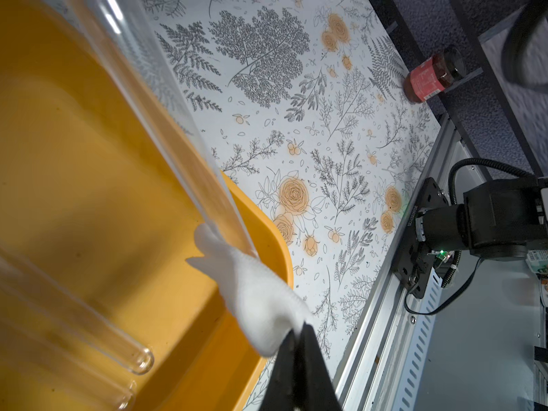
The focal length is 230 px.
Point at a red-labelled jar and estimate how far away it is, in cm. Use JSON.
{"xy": [441, 70], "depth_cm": 38.4}
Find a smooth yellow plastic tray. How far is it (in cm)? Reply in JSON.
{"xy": [71, 189], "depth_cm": 15.5}
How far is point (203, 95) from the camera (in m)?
0.222
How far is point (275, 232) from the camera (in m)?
0.162
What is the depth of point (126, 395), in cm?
15.0
